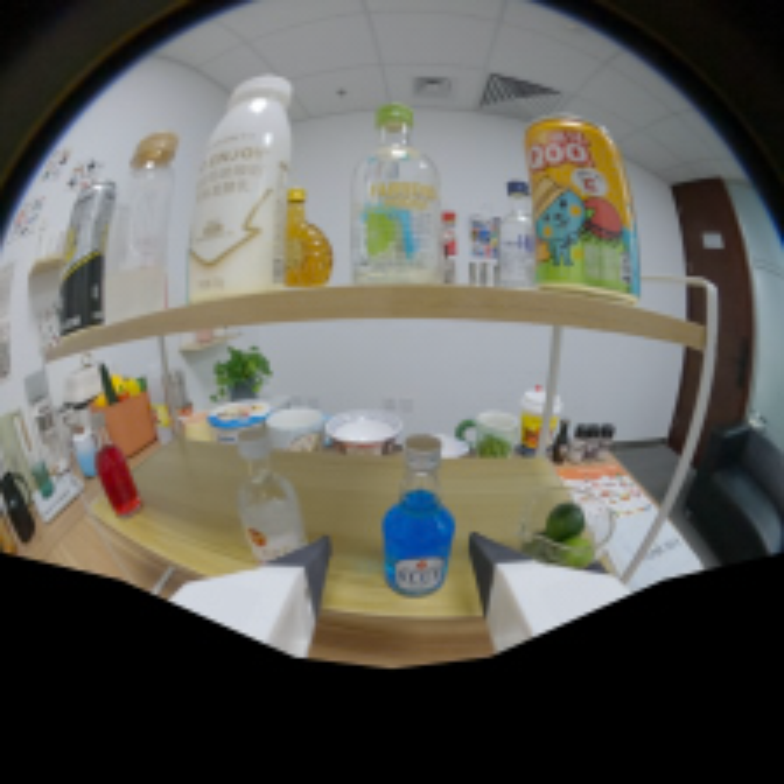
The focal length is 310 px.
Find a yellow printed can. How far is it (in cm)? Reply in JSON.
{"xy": [579, 204], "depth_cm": 8.7}
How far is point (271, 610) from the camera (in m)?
0.063
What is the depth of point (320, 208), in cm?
171.8
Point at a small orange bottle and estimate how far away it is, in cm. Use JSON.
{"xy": [306, 243], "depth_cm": 21.0}
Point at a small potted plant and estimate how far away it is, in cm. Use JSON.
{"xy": [239, 372], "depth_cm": 131.3}
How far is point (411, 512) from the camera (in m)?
0.149
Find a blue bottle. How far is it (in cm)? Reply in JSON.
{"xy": [418, 540], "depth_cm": 14.3}
